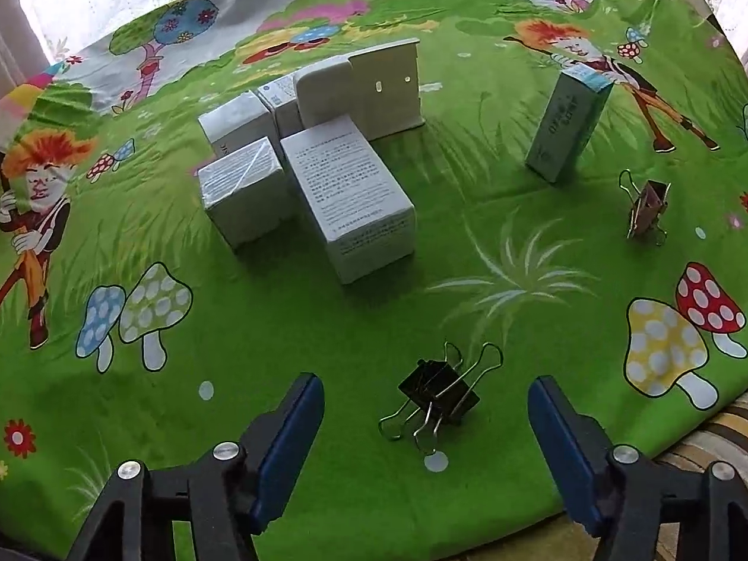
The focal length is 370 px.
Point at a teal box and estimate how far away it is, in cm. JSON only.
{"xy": [580, 92], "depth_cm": 16.0}
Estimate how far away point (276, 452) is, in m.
0.075
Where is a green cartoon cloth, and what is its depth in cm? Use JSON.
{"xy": [116, 333], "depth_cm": 15.8}
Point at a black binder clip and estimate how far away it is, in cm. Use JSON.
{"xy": [439, 392], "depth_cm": 13.6}
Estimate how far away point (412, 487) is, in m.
0.134
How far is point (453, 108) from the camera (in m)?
0.251
